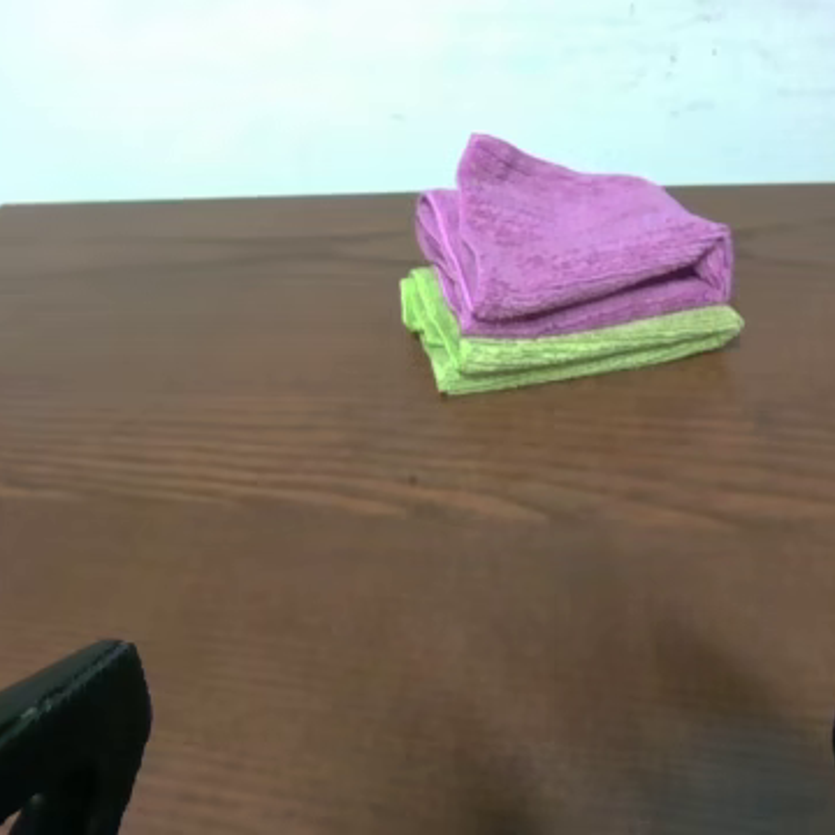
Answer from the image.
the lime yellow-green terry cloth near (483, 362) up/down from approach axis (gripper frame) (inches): down: 3
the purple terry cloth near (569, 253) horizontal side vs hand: right
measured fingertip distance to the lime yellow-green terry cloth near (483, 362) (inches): 11
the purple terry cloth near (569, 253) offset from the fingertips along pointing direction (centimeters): 30
